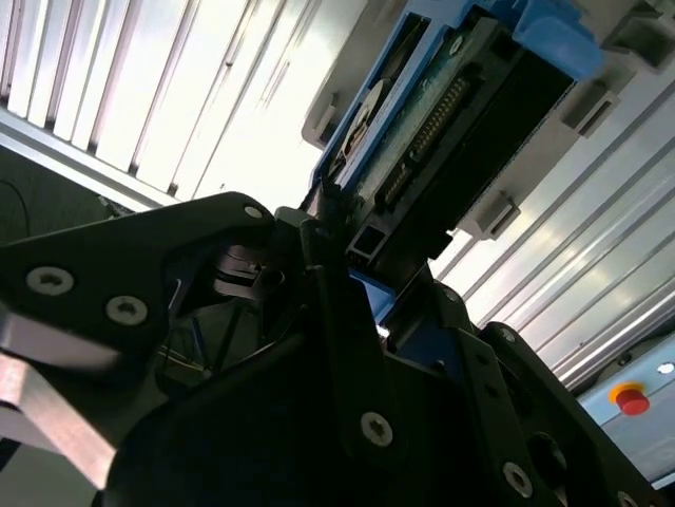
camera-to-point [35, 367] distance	0.062 m
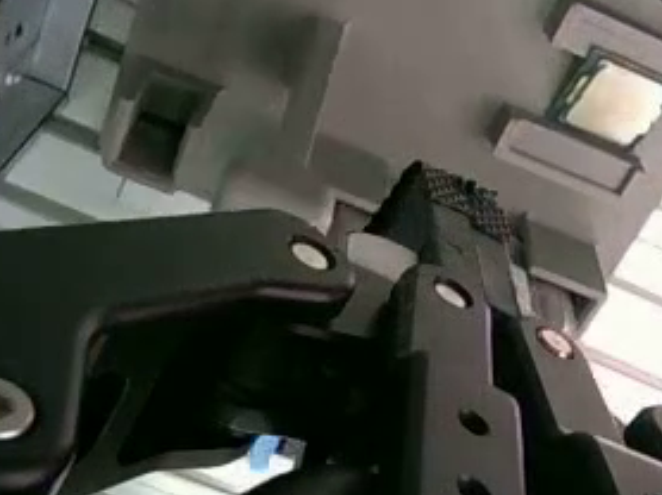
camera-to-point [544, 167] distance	0.361 m
